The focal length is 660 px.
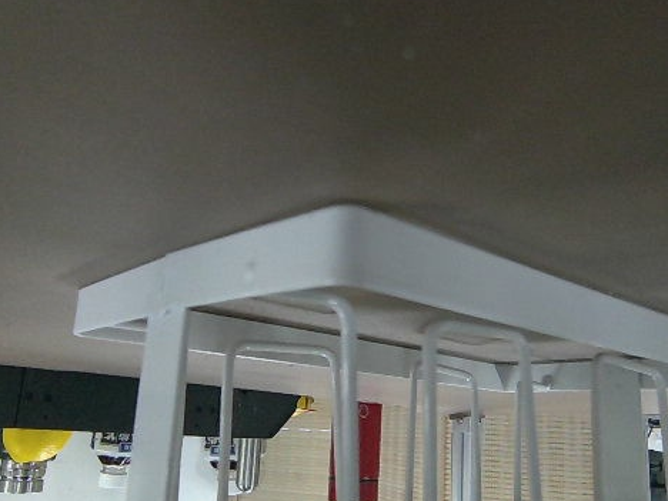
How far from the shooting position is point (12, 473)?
76.5 centimetres

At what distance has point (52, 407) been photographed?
0.528 meters

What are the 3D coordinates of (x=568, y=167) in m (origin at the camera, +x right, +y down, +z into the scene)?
(0.035, -0.012, 0.097)

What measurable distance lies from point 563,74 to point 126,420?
563 millimetres

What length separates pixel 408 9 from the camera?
0.211ft

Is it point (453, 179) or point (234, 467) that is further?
point (234, 467)

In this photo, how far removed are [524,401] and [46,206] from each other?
0.132 meters

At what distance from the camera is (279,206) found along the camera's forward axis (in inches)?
4.80

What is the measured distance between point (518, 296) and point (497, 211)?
0.111 feet

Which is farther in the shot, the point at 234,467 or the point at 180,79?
the point at 234,467

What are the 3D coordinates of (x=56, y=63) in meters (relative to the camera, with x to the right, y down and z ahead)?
(-0.032, -0.022, 0.079)

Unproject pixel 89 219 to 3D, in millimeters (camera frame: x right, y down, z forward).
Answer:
(-50, -6, 137)

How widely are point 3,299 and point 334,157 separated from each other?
0.181 meters

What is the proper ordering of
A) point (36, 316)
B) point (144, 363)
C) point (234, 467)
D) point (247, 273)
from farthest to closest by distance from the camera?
point (234, 467) > point (36, 316) > point (144, 363) > point (247, 273)

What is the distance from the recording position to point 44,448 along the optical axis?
2.241ft

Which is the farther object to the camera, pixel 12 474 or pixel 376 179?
pixel 12 474

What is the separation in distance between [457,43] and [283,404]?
2.146 feet

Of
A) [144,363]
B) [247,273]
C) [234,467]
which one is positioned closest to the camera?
[247,273]

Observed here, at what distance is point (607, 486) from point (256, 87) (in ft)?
0.901

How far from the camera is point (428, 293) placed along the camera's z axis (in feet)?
0.406

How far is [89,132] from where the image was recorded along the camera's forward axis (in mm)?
96

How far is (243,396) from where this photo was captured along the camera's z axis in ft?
2.161

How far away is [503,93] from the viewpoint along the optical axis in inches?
3.07
